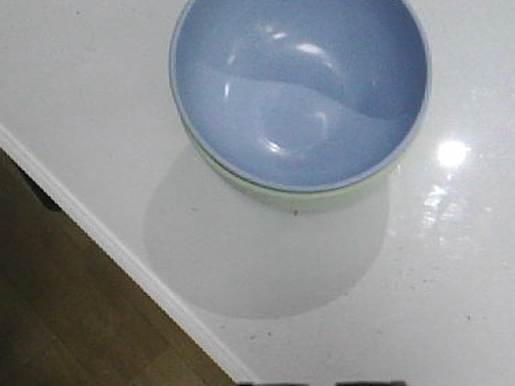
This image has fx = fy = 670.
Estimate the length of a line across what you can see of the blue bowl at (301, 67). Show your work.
Real size ≈ 13.5 cm
Opposite edges: (170, 70), (428, 70)
Apparent size = 428 − 170 = 258 px
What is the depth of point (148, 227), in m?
0.395
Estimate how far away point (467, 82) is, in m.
0.435
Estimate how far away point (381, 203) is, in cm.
40.2
